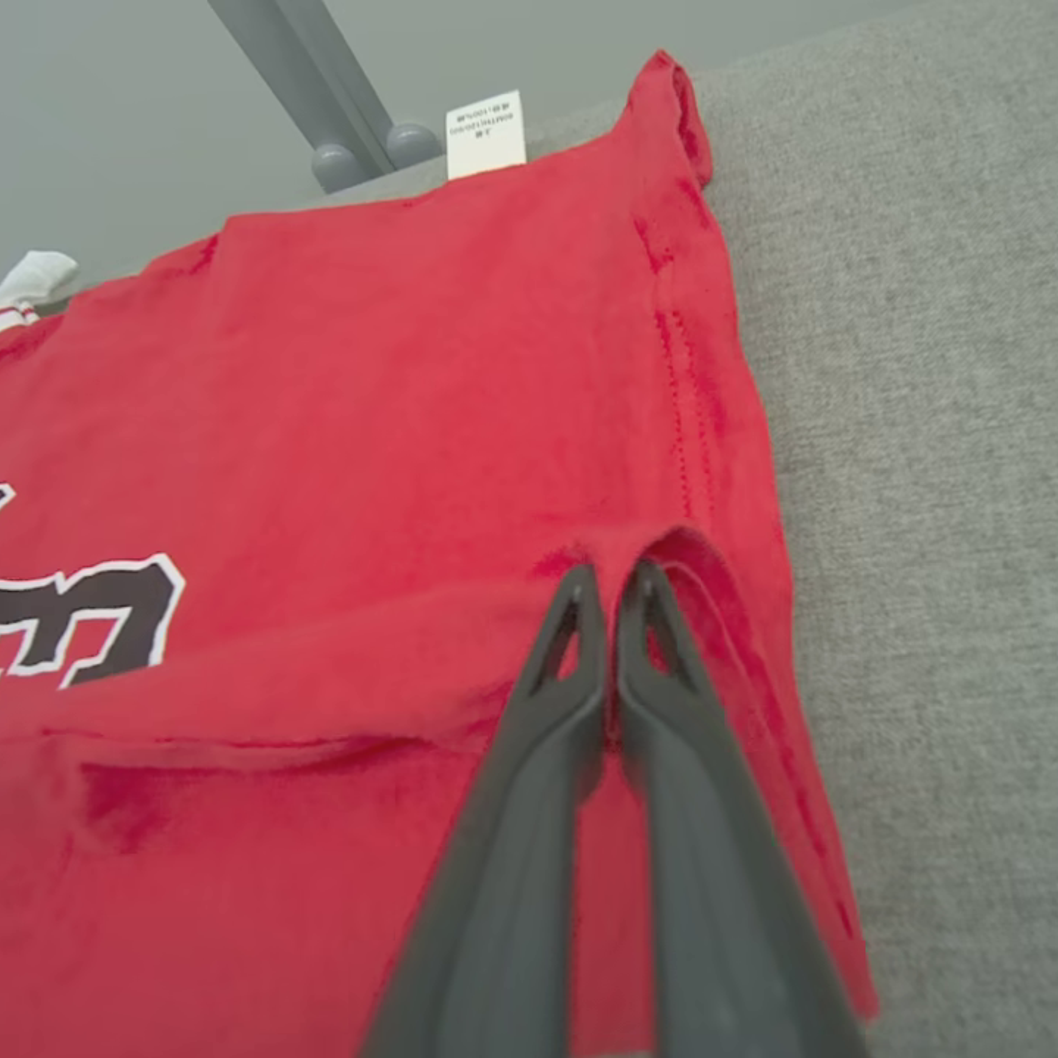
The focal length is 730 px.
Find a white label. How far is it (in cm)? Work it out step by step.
Pixel: (487, 132)
Edges: (445, 143), (524, 125)
Apparent size = sqrt((524 - 445)^2 + (143 - 125)^2) = 81 px
Physical size: about 2.8 cm
Distance = focal length * physical size / apparent size = 730 * 2.8 / 81 = 25.2 cm
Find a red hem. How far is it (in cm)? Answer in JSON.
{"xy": [731, 589], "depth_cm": 11.9}
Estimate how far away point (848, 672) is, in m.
0.122
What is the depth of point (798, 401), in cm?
15.2
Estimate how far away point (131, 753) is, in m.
0.144
